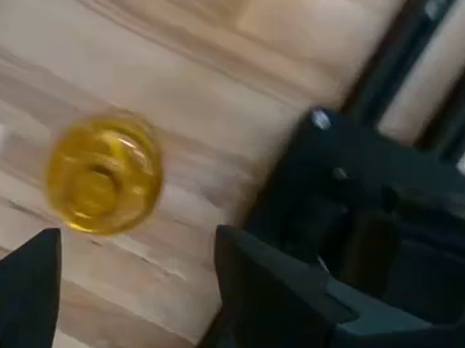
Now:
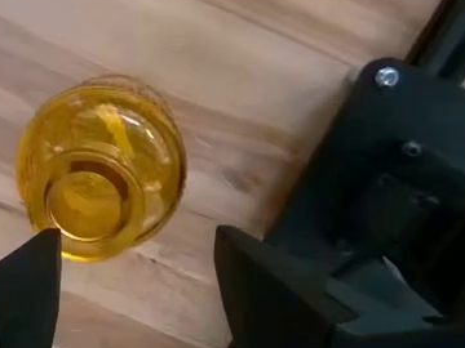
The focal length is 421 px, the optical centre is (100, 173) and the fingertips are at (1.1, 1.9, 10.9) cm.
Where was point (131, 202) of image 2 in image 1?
[123, 193]
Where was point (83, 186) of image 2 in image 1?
[92, 180]
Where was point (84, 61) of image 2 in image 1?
[95, 98]
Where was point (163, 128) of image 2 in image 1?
[148, 150]
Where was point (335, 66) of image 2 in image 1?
[286, 110]
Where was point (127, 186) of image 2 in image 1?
[121, 183]
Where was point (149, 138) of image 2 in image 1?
[138, 156]
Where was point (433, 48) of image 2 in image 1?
[356, 100]
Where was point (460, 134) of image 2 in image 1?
[376, 166]
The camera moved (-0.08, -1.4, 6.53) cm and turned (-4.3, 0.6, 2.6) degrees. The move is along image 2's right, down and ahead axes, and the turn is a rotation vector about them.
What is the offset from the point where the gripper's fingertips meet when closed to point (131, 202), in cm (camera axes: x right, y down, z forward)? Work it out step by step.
In image 1: (123, 193)
Lens distortion: small
With the camera's turn undone = (123, 193) rotated by (4.3, -0.6, -2.6) degrees = (119, 160)
Shift in y = 160 - 202 = -42 px
Pixels from centre = 160 - 173 = -13 px
Depth = (focal length * move down - pixels from centre * move ahead) / shift = (421 * (-1.4) - (-13) * 6.53) / (-42) = (-589.4 - (-84.89)) / (-42) = -504.51 / (-42) = 12.0 cm
Right of the camera = (x - centre x) * depth / focal length = (131 - 100) * 12.0 / 421 = 0.9 cm
Down from the camera = (y - centre y) * depth / focal length = (202 - 173) * 12.0 / 421 = 0.8 cm
From the fingertips = (right, down, depth) - fingertips = (0.9, 0.8, 12.0) - (1.1, 1.9, 10.9) = (-0.2, -1.1, 1.1) cm
Would closing now pinch that exact spot? maybe
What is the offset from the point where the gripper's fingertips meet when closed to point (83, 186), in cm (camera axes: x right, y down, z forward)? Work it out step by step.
In image 1: (92, 180)
Lens distortion: small
With the camera's turn undone = (92, 180) rotated by (4.3, -0.6, -2.6) degrees = (87, 149)
Shift in y = 149 - 186 = -37 px
Pixels from centre = 149 - 173 = -24 px
Depth = (focal length * move down - pixels from centre * move ahead) / shift = (421 * (-1.4) - (-24) * 6.53) / (-37) = (-589.4 - (-156.72)) / (-37) = -432.68 / (-37) = 11.7 cm
Right of the camera = (x - centre x) * depth / focal length = (83 - 100) * 11.7 / 421 = -0.5 cm
Down from the camera = (y - centre y) * depth / focal length = (186 - 173) * 11.7 / 421 = 0.4 cm
From the fingertips = (right, down, depth) - fingertips = (-0.5, 0.4, 11.7) - (1.1, 1.9, 10.9) = (-1.6, -1.5, 0.8) cm
Would closing now pinch that exact spot? maybe
